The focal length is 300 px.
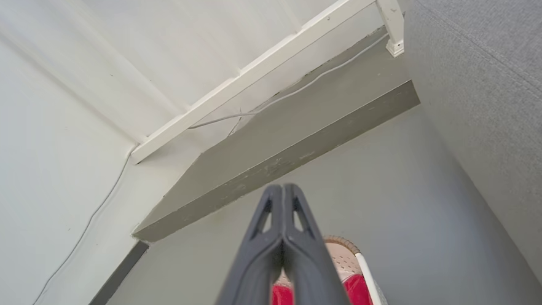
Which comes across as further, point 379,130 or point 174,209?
point 174,209

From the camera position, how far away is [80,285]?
93.9 centimetres

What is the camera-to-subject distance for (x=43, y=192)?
848 mm

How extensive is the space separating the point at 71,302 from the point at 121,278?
0.159 m

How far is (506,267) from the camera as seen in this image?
39.2cm

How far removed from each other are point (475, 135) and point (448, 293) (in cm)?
25.7

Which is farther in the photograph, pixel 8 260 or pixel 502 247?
pixel 8 260

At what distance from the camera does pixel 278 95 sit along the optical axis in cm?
107.7

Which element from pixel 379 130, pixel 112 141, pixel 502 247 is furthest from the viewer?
pixel 112 141

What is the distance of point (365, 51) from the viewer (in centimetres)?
88.6

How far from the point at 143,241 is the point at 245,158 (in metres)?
0.493

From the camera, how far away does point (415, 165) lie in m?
0.599

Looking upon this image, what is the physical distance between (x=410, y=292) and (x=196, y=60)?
906 millimetres

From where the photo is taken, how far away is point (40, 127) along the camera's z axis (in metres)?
0.824

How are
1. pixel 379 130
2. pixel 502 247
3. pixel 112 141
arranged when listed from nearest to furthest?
pixel 502 247 → pixel 379 130 → pixel 112 141

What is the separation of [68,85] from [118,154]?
24.0 cm

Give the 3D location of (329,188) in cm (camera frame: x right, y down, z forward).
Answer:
(13.7, 8.4, 70.1)

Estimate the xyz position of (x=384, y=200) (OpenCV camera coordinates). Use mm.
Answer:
(226, 94, 589)

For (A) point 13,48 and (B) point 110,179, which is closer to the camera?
(A) point 13,48

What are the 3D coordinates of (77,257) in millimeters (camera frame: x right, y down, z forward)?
(-610, 330, 921)

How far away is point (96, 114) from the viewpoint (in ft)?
2.959

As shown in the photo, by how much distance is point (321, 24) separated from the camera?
0.733 meters

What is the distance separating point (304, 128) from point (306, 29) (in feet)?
0.795
